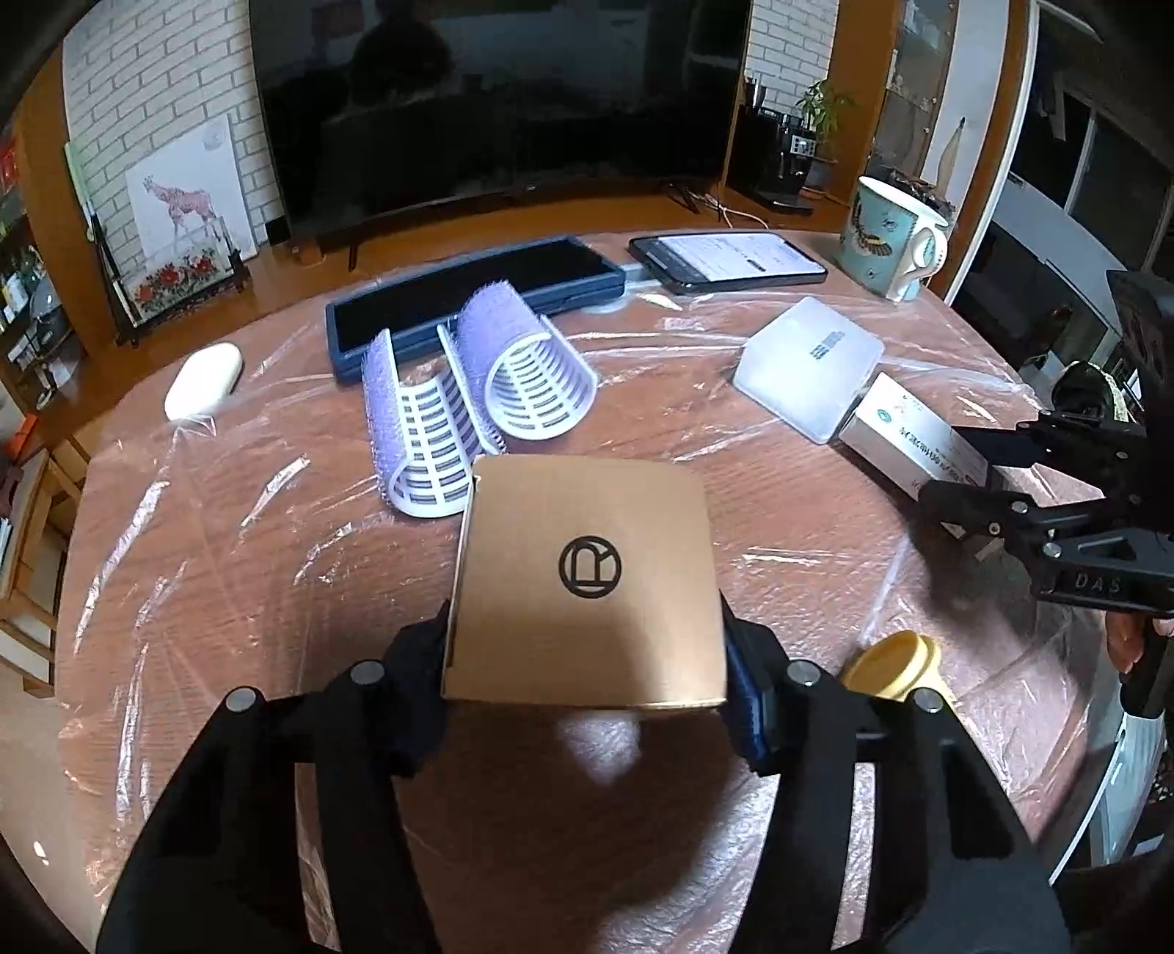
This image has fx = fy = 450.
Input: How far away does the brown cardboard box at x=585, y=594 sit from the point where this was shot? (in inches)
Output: 3.4 inches
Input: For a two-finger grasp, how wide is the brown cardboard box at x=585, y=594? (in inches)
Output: 2.1 inches
